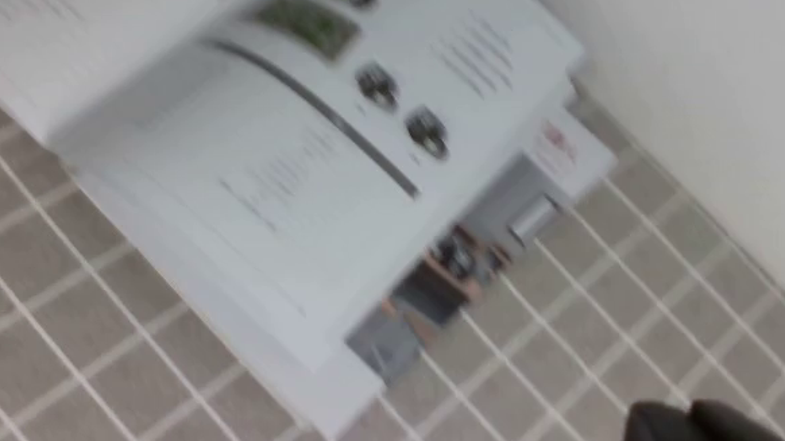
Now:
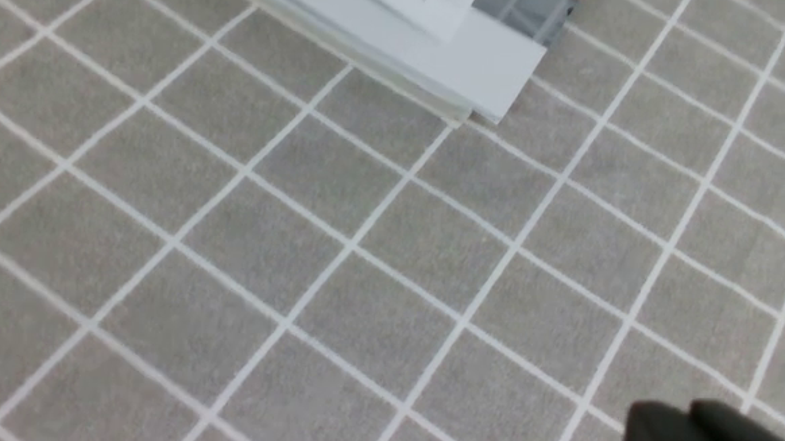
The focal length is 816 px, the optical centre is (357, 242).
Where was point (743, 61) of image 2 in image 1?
[541, 396]
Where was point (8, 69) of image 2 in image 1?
out of view
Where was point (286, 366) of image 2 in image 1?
out of view
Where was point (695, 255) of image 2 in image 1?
out of view
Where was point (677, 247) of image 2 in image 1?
out of view
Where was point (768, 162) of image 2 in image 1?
out of view
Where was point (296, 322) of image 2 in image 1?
out of view
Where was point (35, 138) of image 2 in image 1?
out of view
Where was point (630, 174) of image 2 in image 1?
out of view
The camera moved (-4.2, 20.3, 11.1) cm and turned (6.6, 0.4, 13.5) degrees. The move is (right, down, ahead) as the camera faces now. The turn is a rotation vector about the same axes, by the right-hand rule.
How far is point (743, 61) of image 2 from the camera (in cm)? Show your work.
Same point in image 1: (541, 396)
Lens distortion: small
Without the rotation = (541, 396) rotated by (-6.6, -0.4, -13.5) degrees = (582, 446)
Parallax in y = 446 − 61 = 385 px
Pixels from centre = 446 − 242 = 204 px
Depth = (focal length × move down − pixels from centre × move ahead) ÷ parallax = (816 × 20.3 − 204 × 11.1) ÷ 385 = (16564.8 − 2264.4) ÷ 385 = 14300.4 ÷ 385 = 37.1 cm
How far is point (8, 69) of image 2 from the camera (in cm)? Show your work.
Same point in image 1: out of view, so can't triangulate
Depth ≈ 30.1 cm
